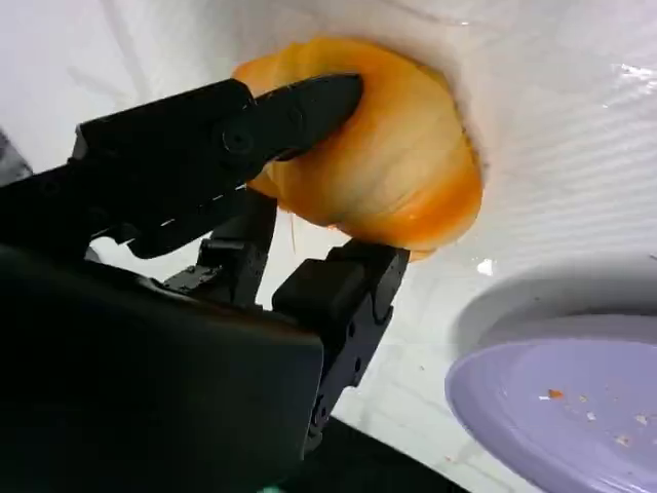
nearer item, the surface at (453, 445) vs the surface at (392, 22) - the surface at (392, 22)
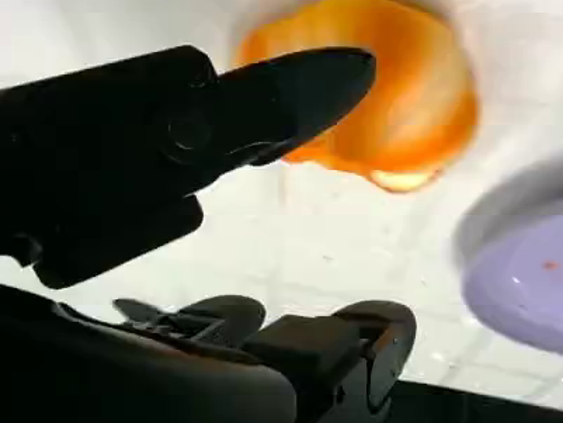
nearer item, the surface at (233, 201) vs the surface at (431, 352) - the surface at (233, 201)
